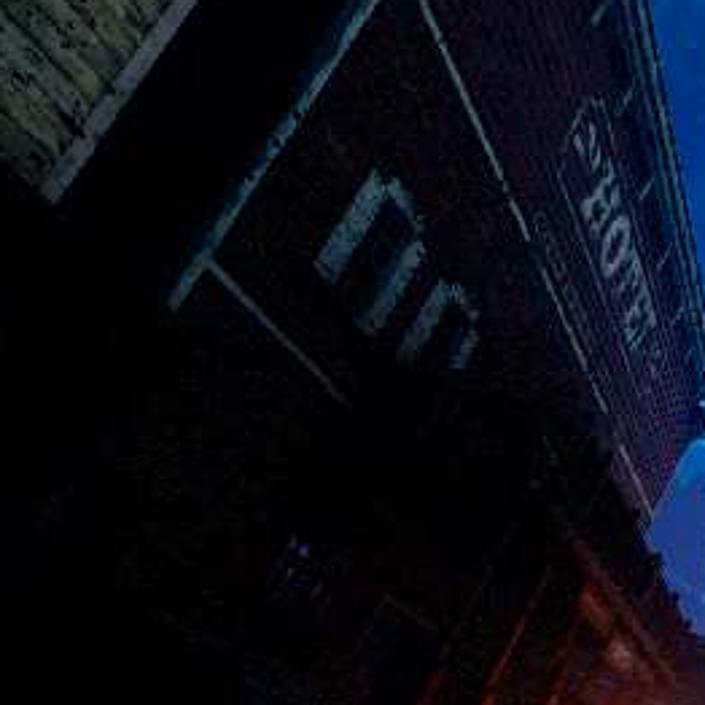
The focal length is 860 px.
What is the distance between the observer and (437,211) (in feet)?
38.9

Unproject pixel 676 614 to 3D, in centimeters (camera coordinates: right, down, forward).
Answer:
(609, 486, 1498)

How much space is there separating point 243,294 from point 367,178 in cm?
213

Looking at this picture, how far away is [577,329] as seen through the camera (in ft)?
51.4

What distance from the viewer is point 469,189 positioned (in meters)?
12.3

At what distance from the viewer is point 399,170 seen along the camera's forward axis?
11148 mm

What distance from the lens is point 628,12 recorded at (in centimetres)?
1388

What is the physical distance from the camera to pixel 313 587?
1198 cm

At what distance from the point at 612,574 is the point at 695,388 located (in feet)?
39.1

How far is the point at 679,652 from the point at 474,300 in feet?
28.3

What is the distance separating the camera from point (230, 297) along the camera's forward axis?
9650mm

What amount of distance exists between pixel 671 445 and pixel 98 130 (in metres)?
17.1

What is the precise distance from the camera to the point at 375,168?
10847 mm

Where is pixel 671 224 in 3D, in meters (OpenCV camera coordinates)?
(6.35, -2.55, 17.16)

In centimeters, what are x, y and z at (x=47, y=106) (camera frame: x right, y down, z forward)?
(-224, -178, 781)

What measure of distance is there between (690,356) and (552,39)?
406 inches

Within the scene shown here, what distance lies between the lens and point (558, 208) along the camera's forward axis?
14130 millimetres
